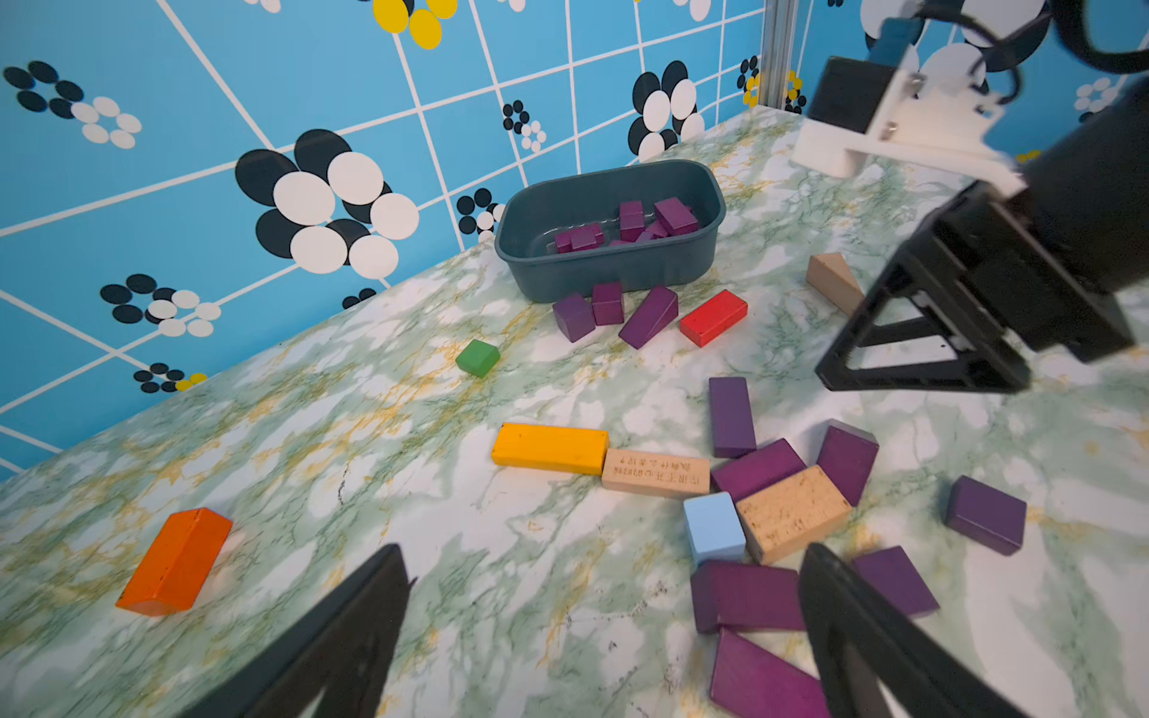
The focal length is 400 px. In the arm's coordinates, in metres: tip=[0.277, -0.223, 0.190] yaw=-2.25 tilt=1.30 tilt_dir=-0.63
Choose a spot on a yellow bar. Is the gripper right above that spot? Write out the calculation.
Yellow bar: at (528, 447)
Spot straight below the gripper: (649, 698)
Offset right in the image ≈ -0.079 m
Offset up in the image ≈ 0.142 m
Image right, in the arm's axes = (cos(yaw), sin(yaw)) = (cos(-2.25), sin(-2.25)) = (-0.628, -0.778)
Image up, in the arm's axes = (-sin(yaw), cos(yaw)) = (0.778, -0.628)
Move = offset right × image right + offset up × image up = -0.079 × (-0.628, -0.778) + 0.142 × (0.778, -0.628) = (0.160, -0.028) m
New position = tip + move = (0.277, -0.223) + (0.160, -0.028) = (0.437, -0.251) m
Distance to move = √(0.160² + (-0.028)²) = 0.162 m
Lined up (within 0.02 m)? 0.162 ≥ 0.02, so no
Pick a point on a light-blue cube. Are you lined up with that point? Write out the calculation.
Light-blue cube: at (712, 517)
Spot straight below the gripper: (649, 698)
Offset right in the image ≈ 0.049 m
Offset up in the image ≈ 0.075 m
Image right, in the arm's axes = (cos(yaw), sin(yaw)) = (cos(-2.25), sin(-2.25)) = (-0.628, -0.778)
Image up, in the arm's axes = (-sin(yaw), cos(yaw)) = (0.778, -0.628)
Move = offset right × image right + offset up × image up = 0.049 × (-0.628, -0.778) + 0.075 × (0.778, -0.628) = (0.028, -0.085) m
New position = tip + move = (0.277, -0.223) + (0.028, -0.085) = (0.305, -0.308) m
Distance to move = √(0.028² + (-0.085)²) = 0.089 m
Lined up (within 0.02 m)? 0.089 ≥ 0.02, so no
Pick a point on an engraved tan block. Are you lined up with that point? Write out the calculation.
Engraved tan block: at (799, 510)
Spot straight below the gripper: (649, 698)
Offset right in the image ≈ 0.100 m
Offset up in the image ≈ 0.077 m
Image right, in the arm's axes = (cos(yaw), sin(yaw)) = (cos(-2.25), sin(-2.25)) = (-0.628, -0.778)
Image up, in the arm's axes = (-sin(yaw), cos(yaw)) = (0.778, -0.628)
Move = offset right × image right + offset up × image up = 0.100 × (-0.628, -0.778) + 0.077 × (0.778, -0.628) = (-0.003, -0.126) m
New position = tip + move = (0.277, -0.223) + (-0.003, -0.126) = (0.274, -0.349) m
Distance to move = √((-0.003)² + (-0.126)²) = 0.126 m
Lined up (within 0.02 m)? 0.126 ≥ 0.02, so no
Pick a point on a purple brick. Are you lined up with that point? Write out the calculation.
Purple brick: at (983, 512)
Spot straight below the gripper: (649, 698)
Offset right in the image ≈ 0.205 m
Offset up in the image ≈ 0.073 m
Image right, in the arm's axes = (cos(yaw), sin(yaw)) = (cos(-2.25), sin(-2.25)) = (-0.628, -0.778)
Image up, in the arm's axes = (-sin(yaw), cos(yaw)) = (0.778, -0.628)
Move = offset right × image right + offset up × image up = 0.205 × (-0.628, -0.778) + 0.073 × (0.778, -0.628) = (-0.072, -0.205) m
New position = tip + move = (0.277, -0.223) + (-0.072, -0.205) = (0.205, -0.428) m
Distance to move = √((-0.072)² + (-0.205)²) = 0.217 m
Lined up (within 0.02 m)? 0.217 ≥ 0.02, so no
